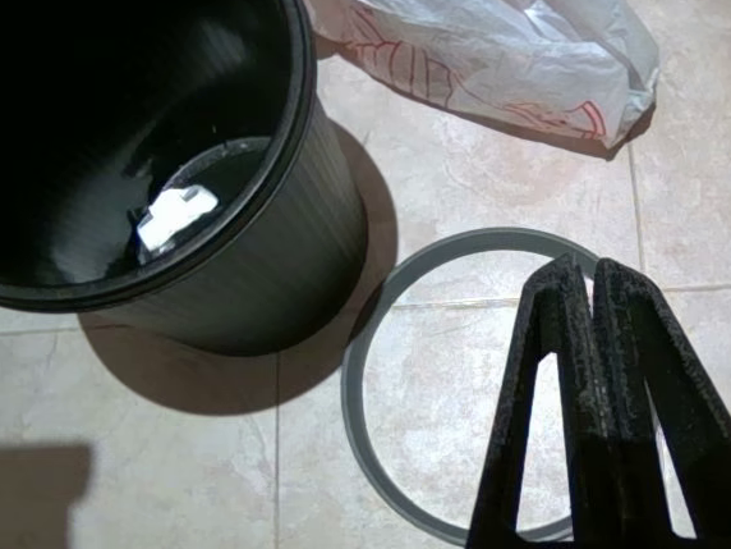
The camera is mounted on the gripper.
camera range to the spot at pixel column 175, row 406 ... 71.0 centimetres
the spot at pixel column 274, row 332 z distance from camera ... 64.3 centimetres
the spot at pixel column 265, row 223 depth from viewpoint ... 47.4 centimetres
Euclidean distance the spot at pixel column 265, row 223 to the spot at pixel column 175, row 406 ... 29.0 centimetres
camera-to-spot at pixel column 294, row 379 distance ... 69.6 centimetres
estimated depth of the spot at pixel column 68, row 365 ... 74.0 centimetres
